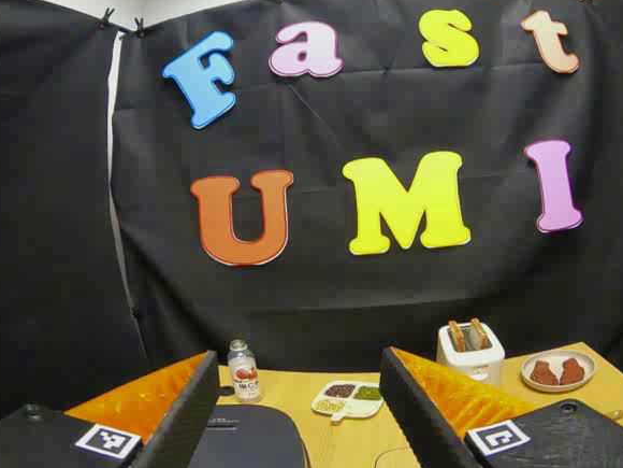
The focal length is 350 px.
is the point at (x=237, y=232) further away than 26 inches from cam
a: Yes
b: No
a

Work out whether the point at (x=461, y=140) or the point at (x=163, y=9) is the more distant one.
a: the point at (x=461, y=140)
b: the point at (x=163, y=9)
b

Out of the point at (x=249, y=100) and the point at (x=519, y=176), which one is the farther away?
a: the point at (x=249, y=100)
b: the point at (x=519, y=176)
a

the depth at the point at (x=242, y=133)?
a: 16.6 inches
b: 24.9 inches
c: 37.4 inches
c

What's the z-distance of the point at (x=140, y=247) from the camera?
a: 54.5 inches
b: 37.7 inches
b

